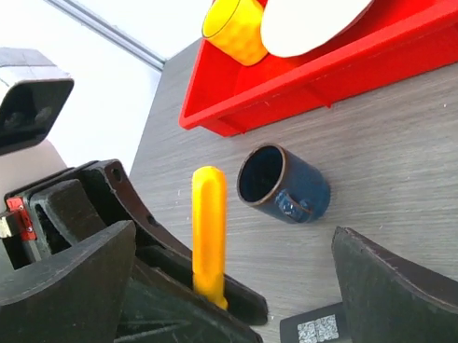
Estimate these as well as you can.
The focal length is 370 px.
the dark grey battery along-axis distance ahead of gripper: 2.4 cm.
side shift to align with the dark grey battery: 6.9 cm to the right.
